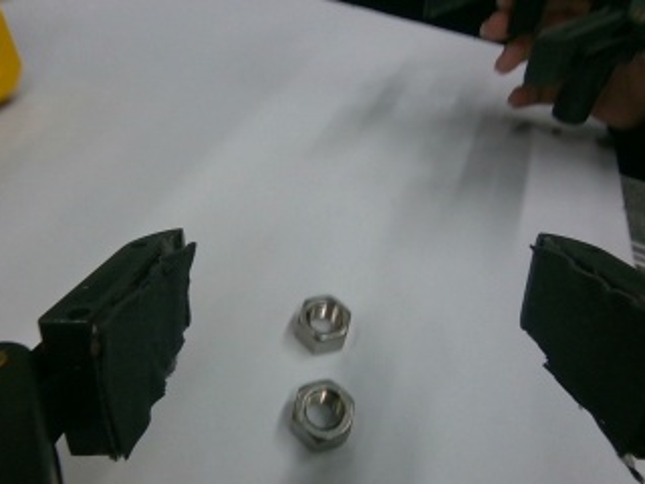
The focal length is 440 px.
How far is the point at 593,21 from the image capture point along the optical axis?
0.184 meters

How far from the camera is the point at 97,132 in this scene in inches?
10.13

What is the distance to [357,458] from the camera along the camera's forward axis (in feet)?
0.513

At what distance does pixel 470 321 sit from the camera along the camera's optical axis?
0.669 ft

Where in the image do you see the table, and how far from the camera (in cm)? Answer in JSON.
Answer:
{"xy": [373, 152], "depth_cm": 28.2}

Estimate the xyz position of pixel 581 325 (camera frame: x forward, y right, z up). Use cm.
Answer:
(8.3, 4.9, -1.6)

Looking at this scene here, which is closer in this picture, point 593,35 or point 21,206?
point 593,35

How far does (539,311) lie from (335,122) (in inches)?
8.99

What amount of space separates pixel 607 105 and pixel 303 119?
0.206 meters

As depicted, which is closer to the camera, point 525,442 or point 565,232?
point 525,442

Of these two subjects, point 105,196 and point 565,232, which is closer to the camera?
point 105,196

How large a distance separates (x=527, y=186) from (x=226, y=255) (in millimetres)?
195

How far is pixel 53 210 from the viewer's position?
0.212 m

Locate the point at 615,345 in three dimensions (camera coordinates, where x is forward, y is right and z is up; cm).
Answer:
(7.5, 5.1, -1.8)

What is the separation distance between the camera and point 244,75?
32.5 centimetres

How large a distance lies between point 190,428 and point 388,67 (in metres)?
0.315

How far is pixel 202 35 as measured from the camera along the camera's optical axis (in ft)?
1.178

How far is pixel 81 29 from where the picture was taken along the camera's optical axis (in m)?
0.340
